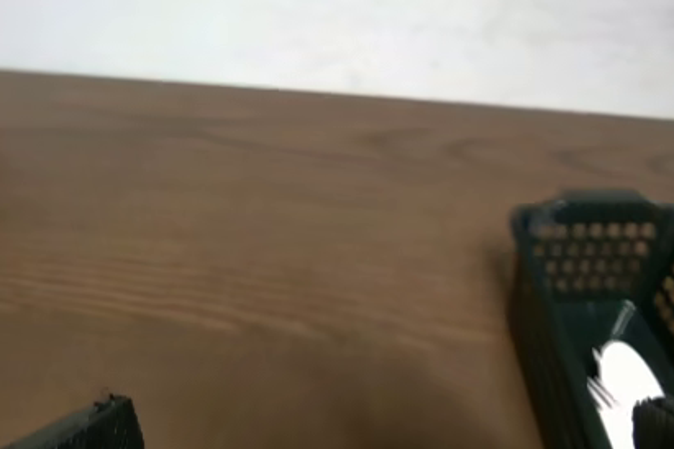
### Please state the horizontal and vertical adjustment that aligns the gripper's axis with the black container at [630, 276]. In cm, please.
Right 17.7 centimeters, then down 11.8 centimeters.

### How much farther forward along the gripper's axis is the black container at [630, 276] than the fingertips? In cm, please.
25.6 centimeters.

